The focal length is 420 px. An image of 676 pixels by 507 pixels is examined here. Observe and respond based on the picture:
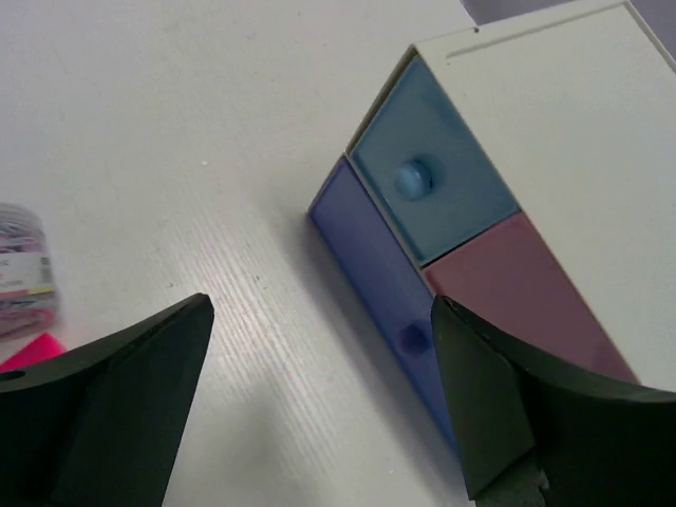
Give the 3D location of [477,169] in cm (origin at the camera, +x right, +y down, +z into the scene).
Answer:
(5.5, -3.5, 16.1)

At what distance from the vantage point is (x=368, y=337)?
288 mm

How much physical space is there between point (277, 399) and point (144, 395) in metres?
0.165

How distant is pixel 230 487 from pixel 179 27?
32.6 centimetres

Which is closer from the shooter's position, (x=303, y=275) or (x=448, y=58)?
(x=448, y=58)

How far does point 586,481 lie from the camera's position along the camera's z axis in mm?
62

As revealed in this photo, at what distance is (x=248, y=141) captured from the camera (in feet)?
1.005

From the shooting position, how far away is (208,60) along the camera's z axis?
1.040 feet

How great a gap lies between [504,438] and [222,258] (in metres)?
0.219

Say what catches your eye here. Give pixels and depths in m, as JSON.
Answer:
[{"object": "light-blue drawer", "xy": [449, 185], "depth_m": 0.176}]

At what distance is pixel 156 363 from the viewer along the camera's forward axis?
0.348 feet

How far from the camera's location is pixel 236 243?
0.912ft

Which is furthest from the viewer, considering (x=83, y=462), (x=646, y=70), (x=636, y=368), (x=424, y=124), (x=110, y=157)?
(x=110, y=157)

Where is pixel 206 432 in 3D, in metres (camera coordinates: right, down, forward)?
(-0.076, 0.099, 0.236)

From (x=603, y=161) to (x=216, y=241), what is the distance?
0.725ft

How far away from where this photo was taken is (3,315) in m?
0.191

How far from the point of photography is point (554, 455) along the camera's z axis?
68mm

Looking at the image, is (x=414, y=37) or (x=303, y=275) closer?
(x=303, y=275)
